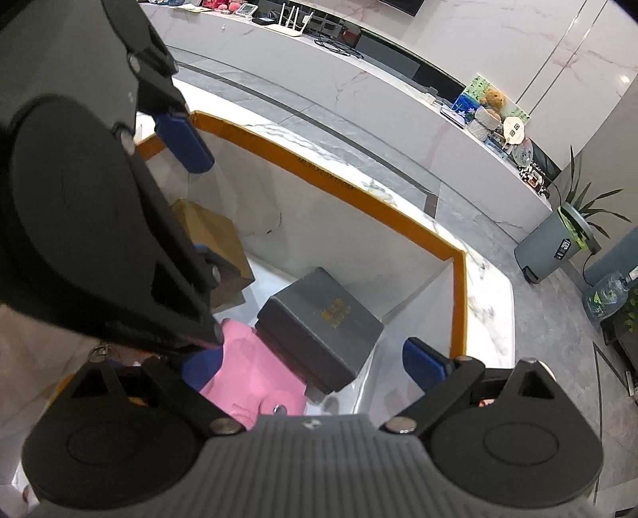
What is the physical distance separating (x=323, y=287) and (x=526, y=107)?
1768 mm

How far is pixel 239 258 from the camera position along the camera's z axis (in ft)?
0.716

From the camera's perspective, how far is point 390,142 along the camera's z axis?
1466 millimetres

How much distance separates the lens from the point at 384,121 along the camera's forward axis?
1401 mm

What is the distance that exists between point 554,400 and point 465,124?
5.531 feet

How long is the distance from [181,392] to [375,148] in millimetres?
1521

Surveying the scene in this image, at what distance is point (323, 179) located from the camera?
0.192 meters

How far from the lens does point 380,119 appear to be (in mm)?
1402

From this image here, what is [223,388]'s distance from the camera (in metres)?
0.180

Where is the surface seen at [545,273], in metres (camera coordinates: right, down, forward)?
(1.243, 0.026, 1.256)

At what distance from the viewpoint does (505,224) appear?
1.459 m

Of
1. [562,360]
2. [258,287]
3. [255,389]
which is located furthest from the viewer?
[562,360]

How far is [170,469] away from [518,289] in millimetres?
1572

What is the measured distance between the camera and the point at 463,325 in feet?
0.500

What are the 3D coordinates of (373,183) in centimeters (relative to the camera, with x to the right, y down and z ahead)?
(8.8, -12.7, 42.6)

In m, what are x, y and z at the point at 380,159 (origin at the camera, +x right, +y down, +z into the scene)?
(0.318, -0.531, 1.357)

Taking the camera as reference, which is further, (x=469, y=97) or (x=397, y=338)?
(x=469, y=97)

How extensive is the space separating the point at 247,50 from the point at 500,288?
1.754 metres

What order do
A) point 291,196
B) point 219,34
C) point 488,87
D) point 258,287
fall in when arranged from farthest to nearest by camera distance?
point 219,34 → point 488,87 → point 258,287 → point 291,196

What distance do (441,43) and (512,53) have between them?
0.406 meters

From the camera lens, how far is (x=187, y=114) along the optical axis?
0.427ft

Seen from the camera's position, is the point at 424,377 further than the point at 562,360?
No

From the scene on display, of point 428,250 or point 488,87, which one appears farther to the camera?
point 488,87
